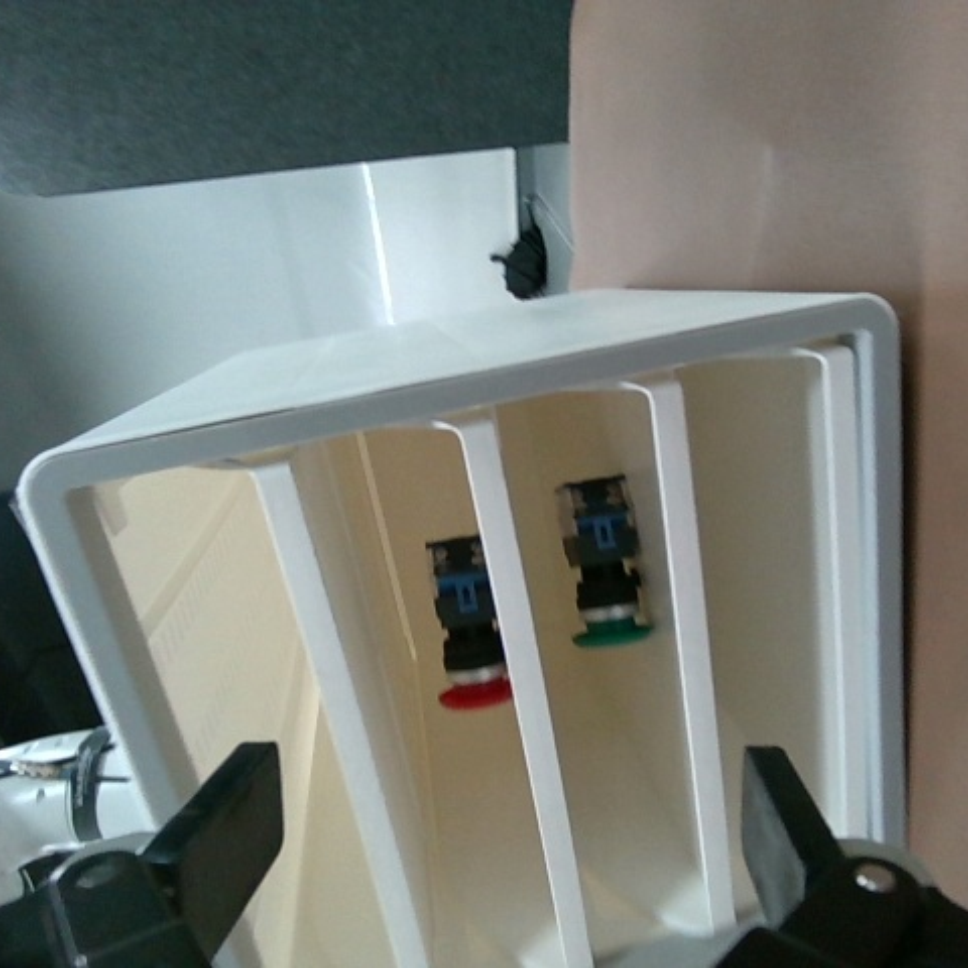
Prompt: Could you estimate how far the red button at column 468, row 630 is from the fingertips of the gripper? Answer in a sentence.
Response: The distance from the fingertips to the red button at column 468, row 630 is 7 in.

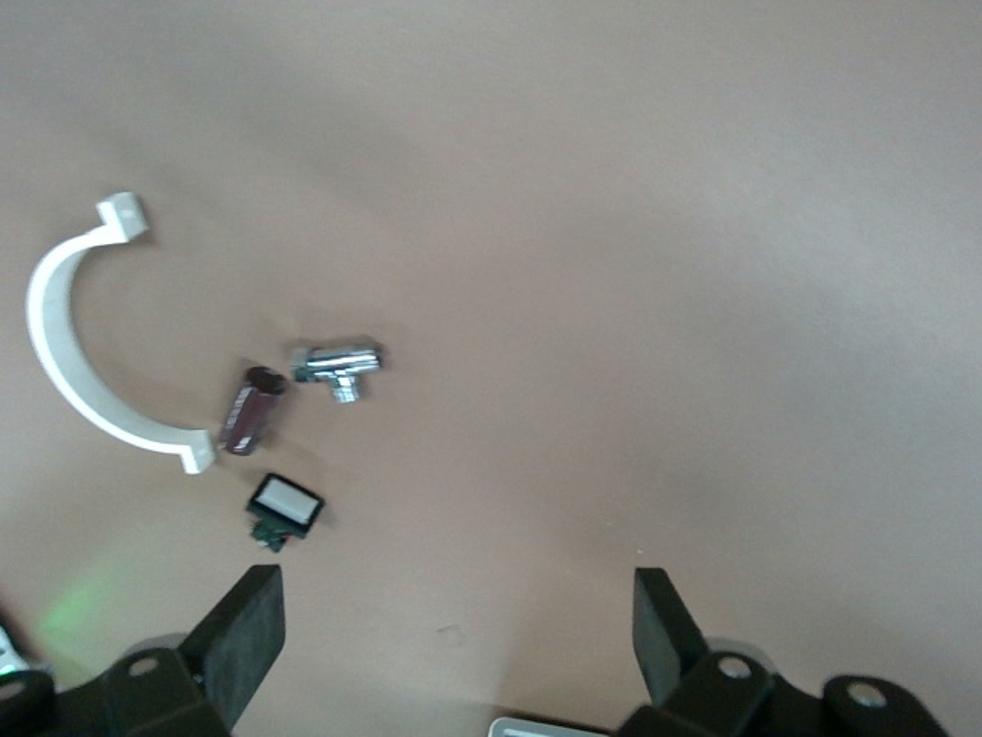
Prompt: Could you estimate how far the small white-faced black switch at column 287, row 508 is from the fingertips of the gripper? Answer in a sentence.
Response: The distance from the fingertips to the small white-faced black switch at column 287, row 508 is 12 in.

